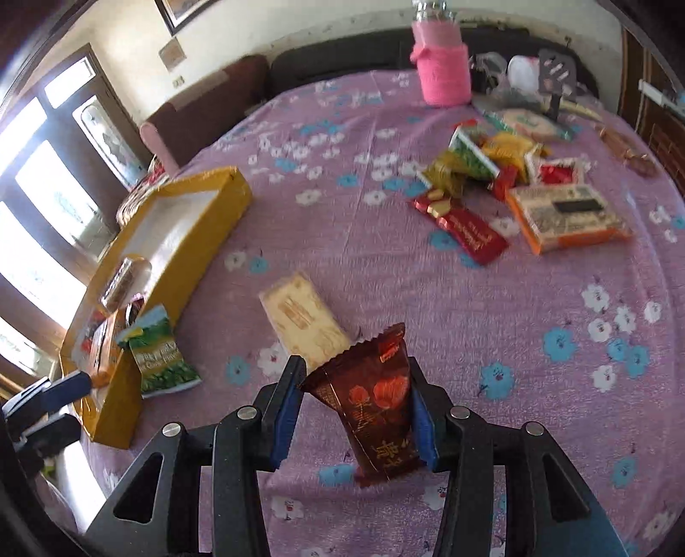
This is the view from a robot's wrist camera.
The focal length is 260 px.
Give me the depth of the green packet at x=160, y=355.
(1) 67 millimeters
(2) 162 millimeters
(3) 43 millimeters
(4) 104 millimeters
2
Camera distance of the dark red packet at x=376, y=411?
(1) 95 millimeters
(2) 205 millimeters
1
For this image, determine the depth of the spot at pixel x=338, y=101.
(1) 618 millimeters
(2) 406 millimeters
2
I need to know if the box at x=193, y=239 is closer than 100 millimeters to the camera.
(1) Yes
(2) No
2
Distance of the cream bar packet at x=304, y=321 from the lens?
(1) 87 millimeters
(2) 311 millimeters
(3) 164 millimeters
3
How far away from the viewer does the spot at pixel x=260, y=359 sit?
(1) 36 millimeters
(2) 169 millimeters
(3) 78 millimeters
2
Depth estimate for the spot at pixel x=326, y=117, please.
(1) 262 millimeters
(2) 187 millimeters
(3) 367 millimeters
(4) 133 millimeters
3
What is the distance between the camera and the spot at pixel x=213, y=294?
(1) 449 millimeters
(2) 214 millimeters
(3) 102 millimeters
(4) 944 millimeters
2
